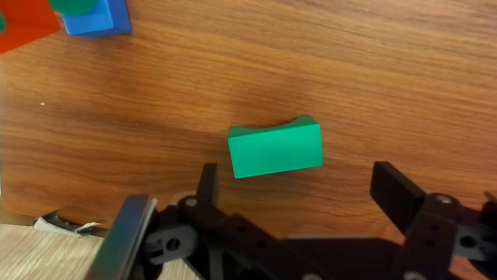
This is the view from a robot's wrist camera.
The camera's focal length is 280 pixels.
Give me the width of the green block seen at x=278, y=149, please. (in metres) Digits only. 0.030
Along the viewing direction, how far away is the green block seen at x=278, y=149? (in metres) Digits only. 0.186
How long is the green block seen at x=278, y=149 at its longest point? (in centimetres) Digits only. 5.9
